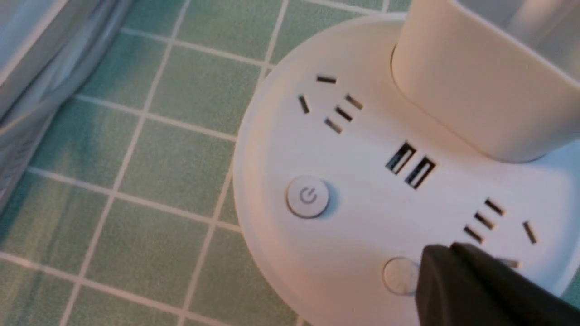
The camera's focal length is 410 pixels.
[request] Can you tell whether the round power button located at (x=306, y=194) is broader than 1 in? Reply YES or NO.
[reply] NO.
